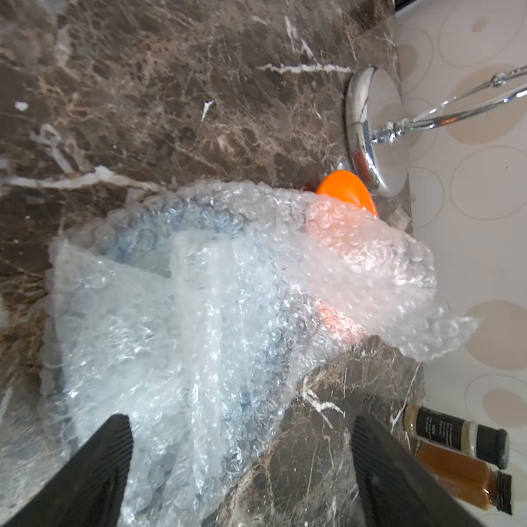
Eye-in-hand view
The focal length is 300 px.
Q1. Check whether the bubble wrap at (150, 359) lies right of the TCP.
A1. No

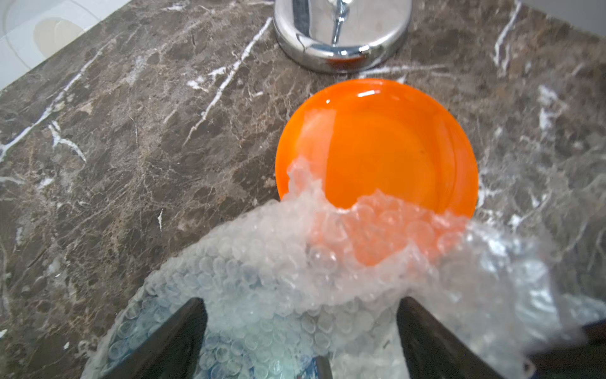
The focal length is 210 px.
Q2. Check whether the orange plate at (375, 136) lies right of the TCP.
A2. Yes

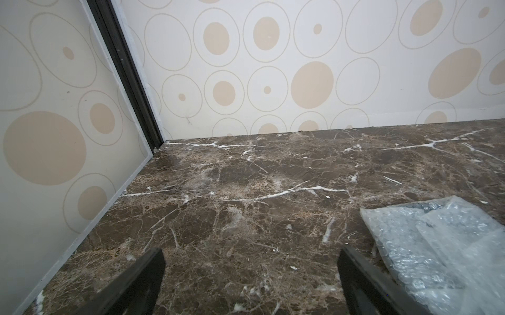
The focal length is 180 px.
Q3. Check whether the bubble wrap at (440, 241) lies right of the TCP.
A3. Yes

